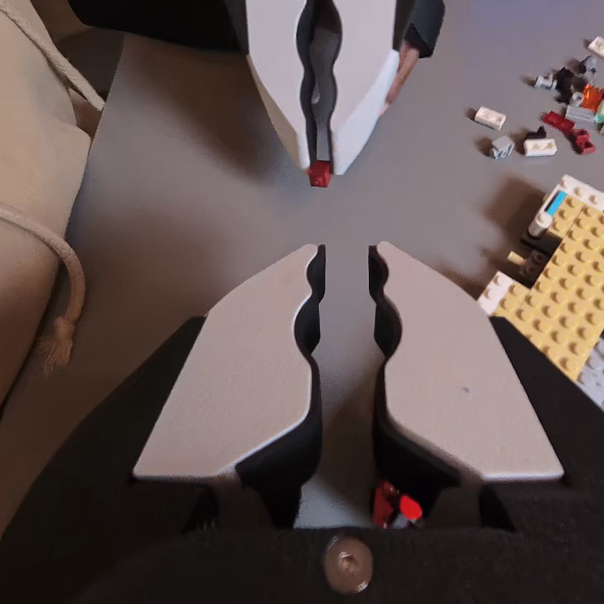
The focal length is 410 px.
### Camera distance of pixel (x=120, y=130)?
26.3 cm.

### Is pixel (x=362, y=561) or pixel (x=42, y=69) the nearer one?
Pixel (x=362, y=561).

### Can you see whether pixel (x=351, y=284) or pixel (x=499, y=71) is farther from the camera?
Pixel (x=499, y=71).

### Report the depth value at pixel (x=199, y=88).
26.8 cm.

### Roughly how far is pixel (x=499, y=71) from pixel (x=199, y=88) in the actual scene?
19.3 cm.

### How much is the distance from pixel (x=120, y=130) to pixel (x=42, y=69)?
4.6 cm.

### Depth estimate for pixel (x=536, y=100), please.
22.8 cm.

